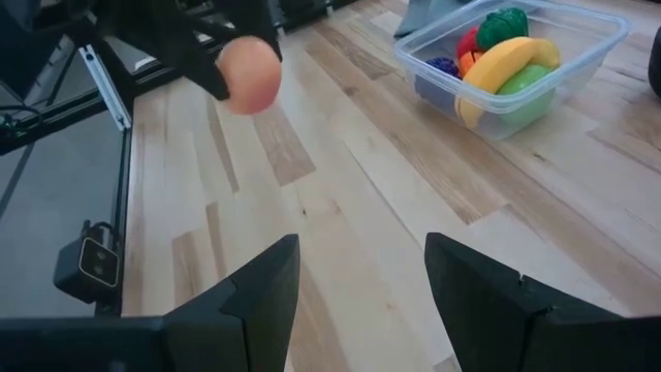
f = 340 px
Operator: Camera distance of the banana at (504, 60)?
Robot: approximately 317 mm
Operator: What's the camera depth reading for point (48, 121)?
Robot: approximately 619 mm
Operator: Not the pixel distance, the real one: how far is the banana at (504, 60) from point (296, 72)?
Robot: approximately 321 mm
